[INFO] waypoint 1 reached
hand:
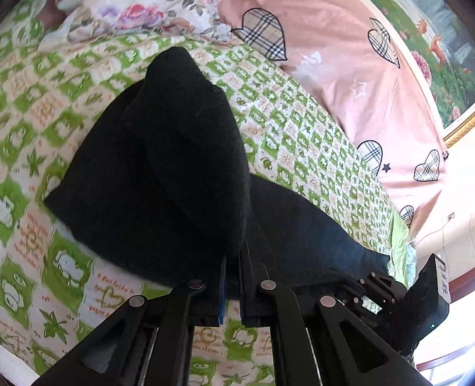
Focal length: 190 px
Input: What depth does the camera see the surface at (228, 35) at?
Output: 15.5 inches
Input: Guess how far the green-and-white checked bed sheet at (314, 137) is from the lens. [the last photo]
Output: 17.4 inches
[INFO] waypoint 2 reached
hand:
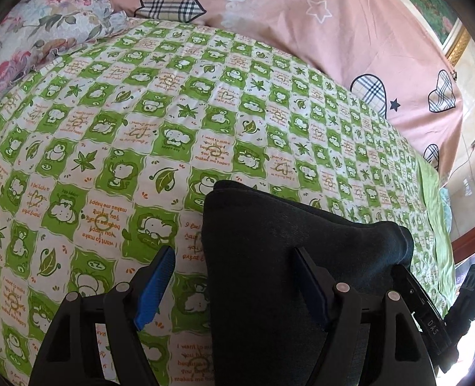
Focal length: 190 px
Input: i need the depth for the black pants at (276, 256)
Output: 4.2 inches
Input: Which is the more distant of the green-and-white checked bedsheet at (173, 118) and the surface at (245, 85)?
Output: The surface at (245, 85)
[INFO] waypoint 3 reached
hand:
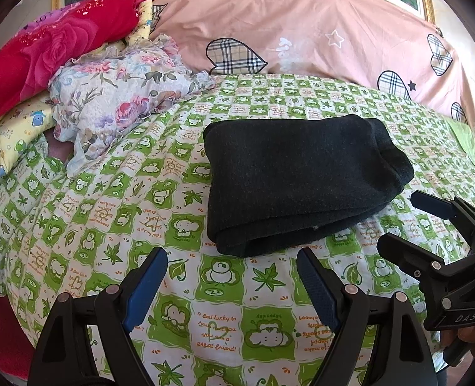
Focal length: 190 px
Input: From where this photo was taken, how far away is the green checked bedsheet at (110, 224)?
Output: 7.4 inches
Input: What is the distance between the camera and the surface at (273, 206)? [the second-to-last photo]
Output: 4.9 inches
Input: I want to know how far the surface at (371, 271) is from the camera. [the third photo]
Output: 5.6 inches
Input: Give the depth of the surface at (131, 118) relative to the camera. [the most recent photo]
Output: 13.6 inches
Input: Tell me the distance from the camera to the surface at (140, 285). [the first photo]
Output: 4.7 inches
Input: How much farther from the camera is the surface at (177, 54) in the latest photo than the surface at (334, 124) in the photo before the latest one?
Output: 6.9 inches
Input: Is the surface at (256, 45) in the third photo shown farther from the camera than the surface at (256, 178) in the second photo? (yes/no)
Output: Yes
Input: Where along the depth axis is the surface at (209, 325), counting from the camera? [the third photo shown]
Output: 4.7 inches
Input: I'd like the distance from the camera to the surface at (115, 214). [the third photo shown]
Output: 7.8 inches
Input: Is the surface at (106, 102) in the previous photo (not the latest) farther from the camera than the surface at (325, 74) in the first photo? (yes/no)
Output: No
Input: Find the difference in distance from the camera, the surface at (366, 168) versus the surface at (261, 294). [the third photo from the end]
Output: 19.7 inches
